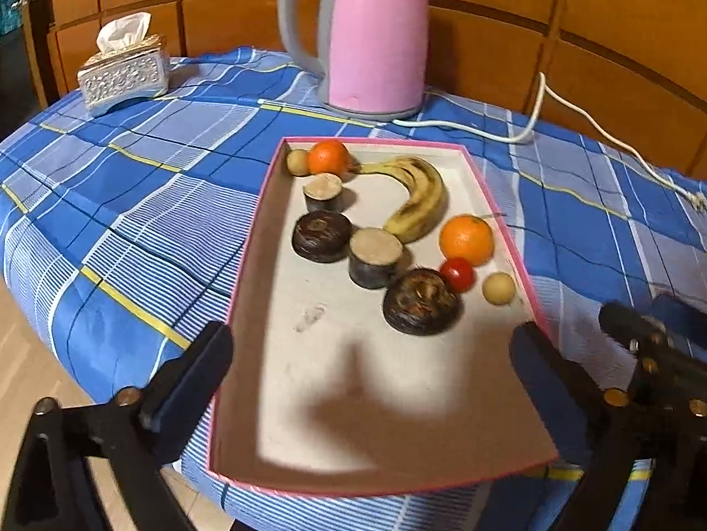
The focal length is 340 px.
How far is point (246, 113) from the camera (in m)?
0.424
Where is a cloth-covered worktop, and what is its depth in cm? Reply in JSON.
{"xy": [96, 191], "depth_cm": 28.5}
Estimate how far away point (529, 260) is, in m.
0.261
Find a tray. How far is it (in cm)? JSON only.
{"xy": [257, 219], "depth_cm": 24.0}
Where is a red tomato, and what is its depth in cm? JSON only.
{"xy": [457, 274], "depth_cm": 22.2}
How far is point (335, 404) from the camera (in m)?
0.171
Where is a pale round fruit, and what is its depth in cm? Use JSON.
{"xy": [499, 288], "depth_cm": 21.9}
